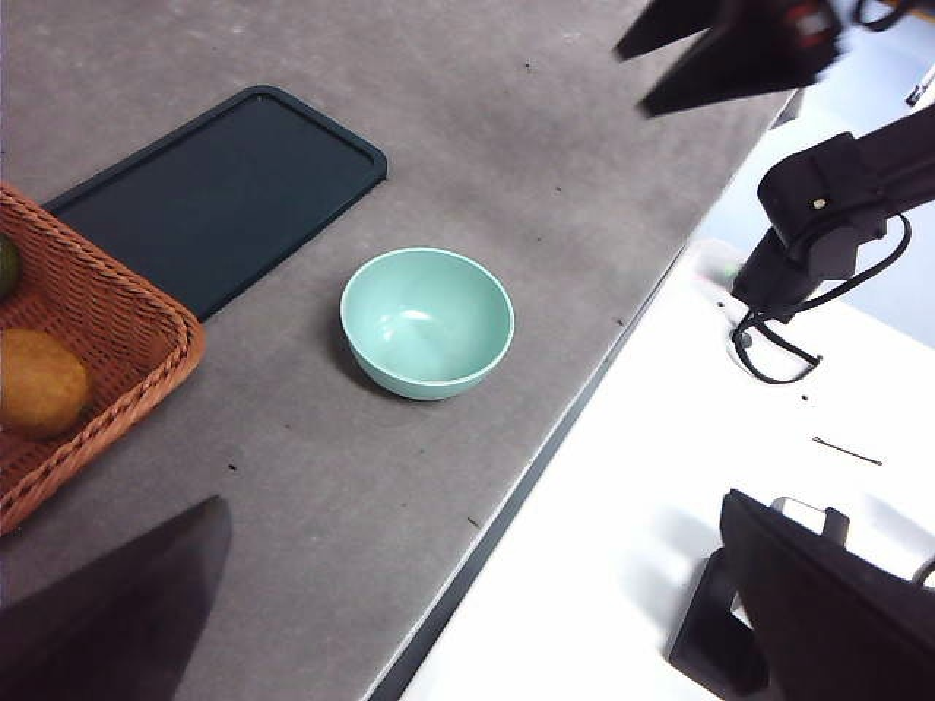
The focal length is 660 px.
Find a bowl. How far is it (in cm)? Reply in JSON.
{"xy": [427, 320], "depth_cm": 51.4}
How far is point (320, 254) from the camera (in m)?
0.540
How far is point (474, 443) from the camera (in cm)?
46.5
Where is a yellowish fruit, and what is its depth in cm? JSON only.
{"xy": [8, 267], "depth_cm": 43.2}
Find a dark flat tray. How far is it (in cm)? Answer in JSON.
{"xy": [218, 193], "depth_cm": 55.3}
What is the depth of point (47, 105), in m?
0.580
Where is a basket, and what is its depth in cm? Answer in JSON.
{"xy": [104, 352], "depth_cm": 44.6}
